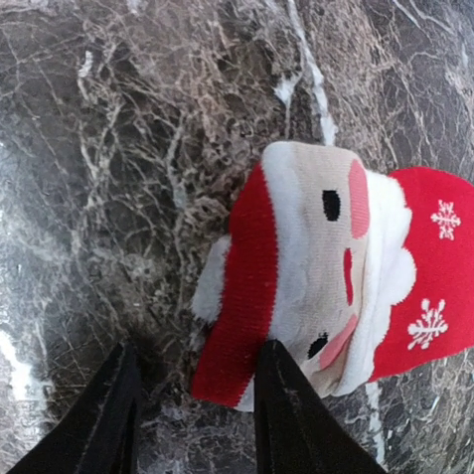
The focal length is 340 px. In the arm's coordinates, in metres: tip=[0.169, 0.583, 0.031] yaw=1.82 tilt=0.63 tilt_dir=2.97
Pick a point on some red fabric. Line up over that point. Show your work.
Red fabric: pixel (226, 370)
Spot straight below the gripper: (183, 340)
Error right in the image ≈ 0.011 m
Error up in the image ≈ -0.007 m
Image right, in the arm's axes = (cos(yaw), sin(yaw)) = (cos(1.82), sin(1.82)) = (-0.247, 0.969)
Image up, in the arm's axes = (-sin(yaw), cos(yaw)) = (-0.969, -0.247)
Move = error right * image right + error up * image up = 0.011 * (-0.247, 0.969) + (-0.007) * (-0.969, -0.247) = (0.004, 0.012) m
Goal = tip + move = (0.169, 0.583) + (0.004, 0.012) = (0.173, 0.595) m
Distance to move = sqrt(0.004^2 + 0.012^2) = 0.013 m
Lined up before moving (within 0.02 m)? 0.013 < 0.02, so yes
